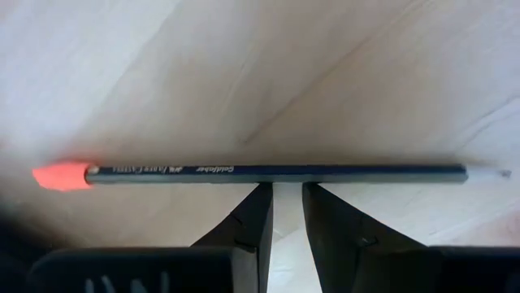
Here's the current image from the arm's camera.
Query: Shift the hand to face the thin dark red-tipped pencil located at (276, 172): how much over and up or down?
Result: left by 0.2 in, up by 0.5 in
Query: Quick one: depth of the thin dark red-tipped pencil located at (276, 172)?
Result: approx. 4.0 in
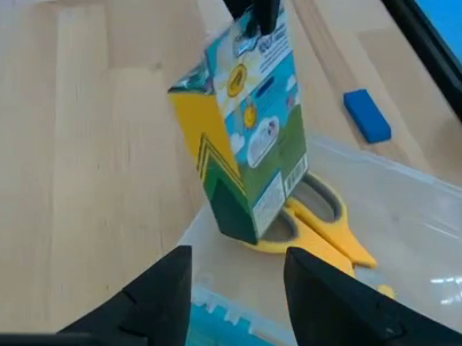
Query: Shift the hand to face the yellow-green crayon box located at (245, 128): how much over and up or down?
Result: right by 0.3 in, up by 1.1 in
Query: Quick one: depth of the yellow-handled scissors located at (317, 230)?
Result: approx. 9.6 in
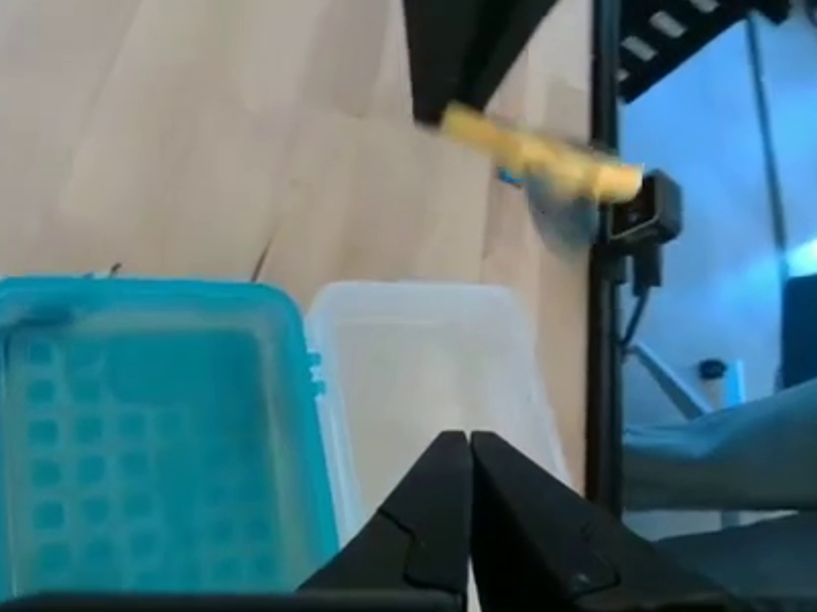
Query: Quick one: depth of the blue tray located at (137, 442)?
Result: approx. 11.4 in
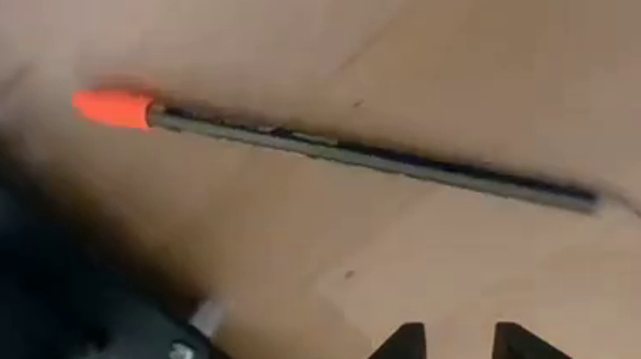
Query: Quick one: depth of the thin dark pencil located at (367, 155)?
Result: approx. 7.1 in
